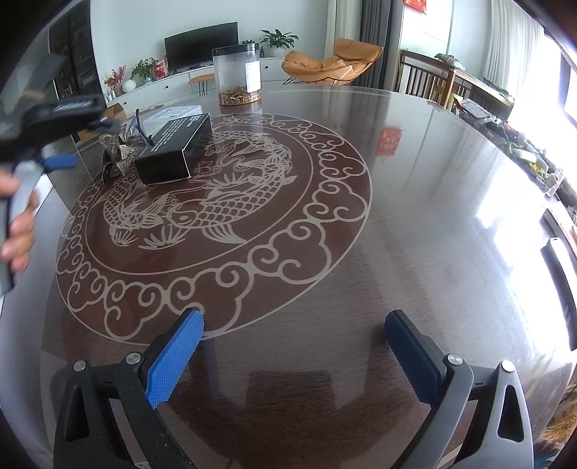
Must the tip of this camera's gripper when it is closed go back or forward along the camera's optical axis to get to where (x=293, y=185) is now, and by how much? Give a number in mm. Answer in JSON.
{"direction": "forward", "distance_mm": 49}

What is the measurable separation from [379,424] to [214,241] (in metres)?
0.15

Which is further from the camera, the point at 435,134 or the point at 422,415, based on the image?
the point at 435,134

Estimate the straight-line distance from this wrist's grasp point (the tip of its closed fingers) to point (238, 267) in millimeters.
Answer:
41

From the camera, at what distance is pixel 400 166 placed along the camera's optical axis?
20.6 cm

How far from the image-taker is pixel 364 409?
83mm

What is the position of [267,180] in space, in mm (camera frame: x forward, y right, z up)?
(183, -21, 57)

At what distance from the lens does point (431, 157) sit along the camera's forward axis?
22.7cm

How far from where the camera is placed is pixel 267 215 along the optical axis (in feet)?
0.52

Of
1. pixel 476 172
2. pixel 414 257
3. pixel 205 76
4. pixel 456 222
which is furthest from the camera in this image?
pixel 205 76

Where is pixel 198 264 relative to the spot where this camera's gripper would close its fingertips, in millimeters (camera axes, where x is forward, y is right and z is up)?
(4, -61, 26)

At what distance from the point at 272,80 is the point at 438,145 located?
256.5 centimetres

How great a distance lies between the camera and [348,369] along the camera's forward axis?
96 mm

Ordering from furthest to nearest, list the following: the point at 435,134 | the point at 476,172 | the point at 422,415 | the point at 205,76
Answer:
the point at 205,76, the point at 435,134, the point at 476,172, the point at 422,415

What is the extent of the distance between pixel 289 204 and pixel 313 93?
13.59 inches

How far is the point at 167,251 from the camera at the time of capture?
0.454 feet

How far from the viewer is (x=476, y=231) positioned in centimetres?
15.3

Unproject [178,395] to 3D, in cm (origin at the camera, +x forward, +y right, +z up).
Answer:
(8.5, -5.8, -7.6)

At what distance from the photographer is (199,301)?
11.8cm

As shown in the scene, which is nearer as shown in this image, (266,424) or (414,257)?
(266,424)

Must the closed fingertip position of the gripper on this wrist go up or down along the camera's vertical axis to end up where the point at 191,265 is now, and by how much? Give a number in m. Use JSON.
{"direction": "up", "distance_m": 0.025}

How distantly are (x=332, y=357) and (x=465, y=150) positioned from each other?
1.272 feet

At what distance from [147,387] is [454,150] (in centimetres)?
41.8

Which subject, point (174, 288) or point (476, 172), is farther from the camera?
point (476, 172)

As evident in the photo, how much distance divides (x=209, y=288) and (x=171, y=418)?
0.264 ft

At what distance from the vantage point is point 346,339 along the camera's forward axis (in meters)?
0.11

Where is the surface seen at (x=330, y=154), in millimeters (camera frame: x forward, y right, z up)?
(210, 39, 95)
